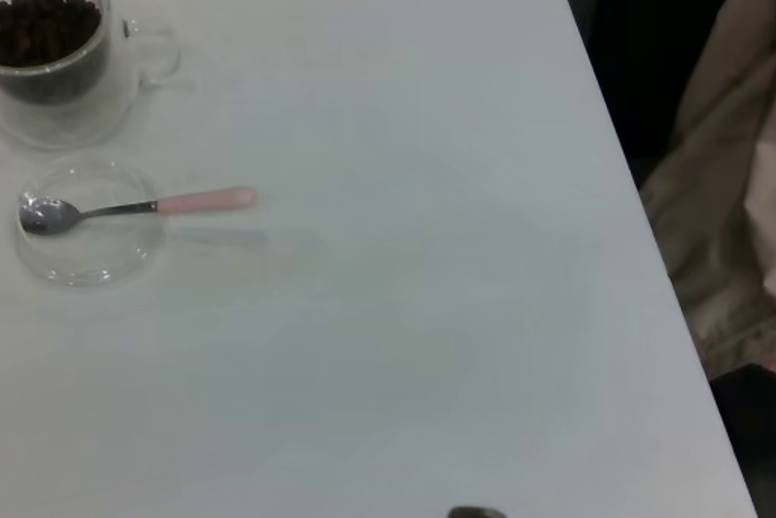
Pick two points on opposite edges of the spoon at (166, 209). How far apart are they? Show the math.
Actual size ≈ 13.6 cm
Endpoints: (20, 218), (252, 204)
Size in pixels = sqrt((252 - 20)^2 + (218 - 204)^2) = 232 px
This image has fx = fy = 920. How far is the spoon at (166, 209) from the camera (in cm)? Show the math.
Distance = focal length * actual size / size in pixels = 920 * 13.6 / 232 = 53.9 cm
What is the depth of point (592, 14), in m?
0.953
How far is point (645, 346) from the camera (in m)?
0.509
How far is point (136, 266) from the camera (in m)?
0.530
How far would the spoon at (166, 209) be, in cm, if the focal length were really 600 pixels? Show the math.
Distance = focal length * actual size / size in pixels = 600 * 13.6 / 232 = 35.2 cm
